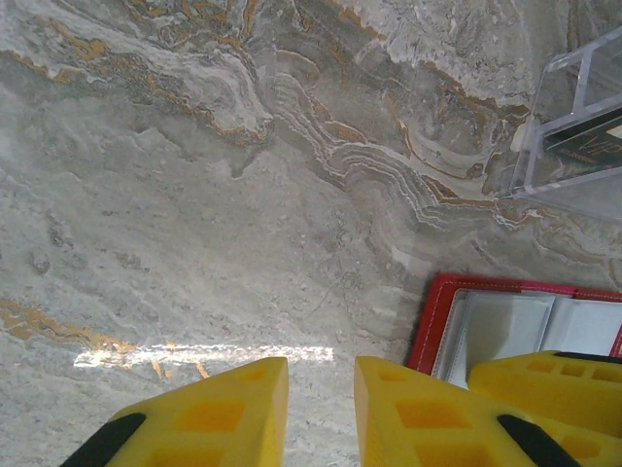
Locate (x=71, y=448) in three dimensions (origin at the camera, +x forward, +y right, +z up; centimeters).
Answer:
(12.6, -8.1, -7.1)

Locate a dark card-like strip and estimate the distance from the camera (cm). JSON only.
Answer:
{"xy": [583, 130], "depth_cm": 15.5}

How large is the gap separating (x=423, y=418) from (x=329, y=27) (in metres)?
0.119

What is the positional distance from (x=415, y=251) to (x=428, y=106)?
0.193 feet

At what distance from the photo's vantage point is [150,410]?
0.064 m

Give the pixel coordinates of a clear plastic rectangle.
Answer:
(555, 156)

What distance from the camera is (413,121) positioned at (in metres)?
0.147

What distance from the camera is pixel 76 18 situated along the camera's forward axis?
10.0cm

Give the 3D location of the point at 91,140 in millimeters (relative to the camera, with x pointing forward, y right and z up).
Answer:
(108, -64, 27)

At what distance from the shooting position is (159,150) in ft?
0.379

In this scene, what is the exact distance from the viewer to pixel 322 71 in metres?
0.129

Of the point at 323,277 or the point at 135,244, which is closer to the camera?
the point at 135,244

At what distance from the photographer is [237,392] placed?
0.071 m

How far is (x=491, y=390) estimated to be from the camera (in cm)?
17.1

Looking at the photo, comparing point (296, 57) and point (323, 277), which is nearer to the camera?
point (296, 57)

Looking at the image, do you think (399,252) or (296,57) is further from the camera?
(399,252)

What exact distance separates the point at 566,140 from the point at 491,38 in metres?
0.055

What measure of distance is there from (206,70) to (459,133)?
10.2cm

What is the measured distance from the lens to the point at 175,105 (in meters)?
0.114
